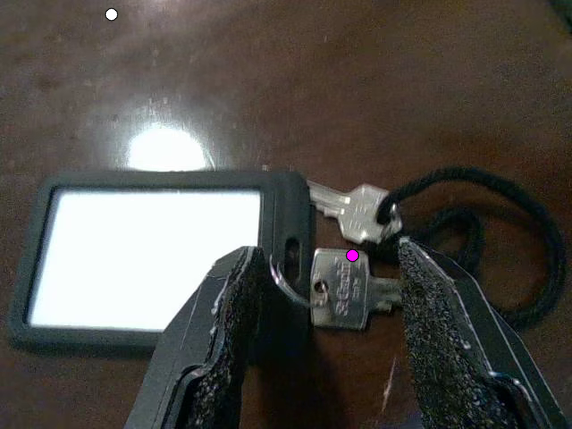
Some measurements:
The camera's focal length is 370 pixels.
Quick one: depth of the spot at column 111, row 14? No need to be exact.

16 cm

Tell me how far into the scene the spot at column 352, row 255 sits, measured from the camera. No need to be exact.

12 cm

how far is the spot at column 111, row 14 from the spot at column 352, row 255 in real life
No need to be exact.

15 cm

